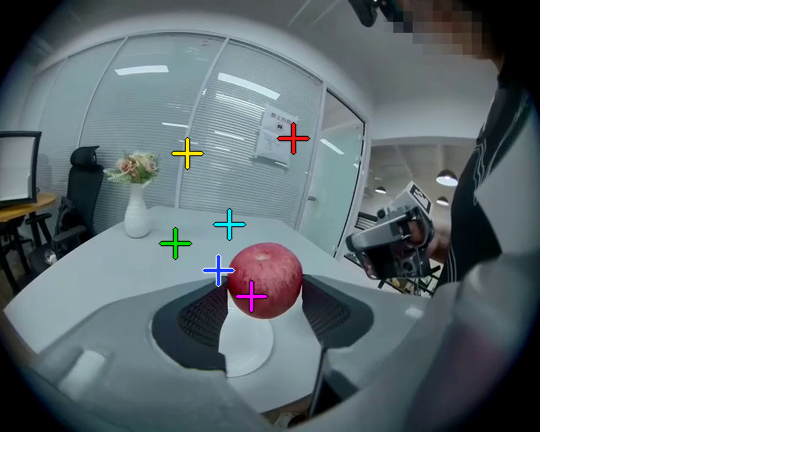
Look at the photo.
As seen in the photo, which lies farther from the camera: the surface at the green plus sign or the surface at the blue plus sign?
The more distant is the surface at the green plus sign.
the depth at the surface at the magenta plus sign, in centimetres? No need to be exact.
The surface at the magenta plus sign sits about 9 cm away.
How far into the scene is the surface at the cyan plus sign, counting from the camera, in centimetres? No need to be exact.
It's about 74 cm away.
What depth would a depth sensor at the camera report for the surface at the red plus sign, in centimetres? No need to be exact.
About 106 cm.
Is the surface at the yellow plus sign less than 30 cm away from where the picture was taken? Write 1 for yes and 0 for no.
0
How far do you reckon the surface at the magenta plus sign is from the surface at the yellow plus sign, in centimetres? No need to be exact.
Just about 104 cm.
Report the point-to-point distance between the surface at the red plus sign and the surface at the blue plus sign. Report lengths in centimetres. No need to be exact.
~118 cm
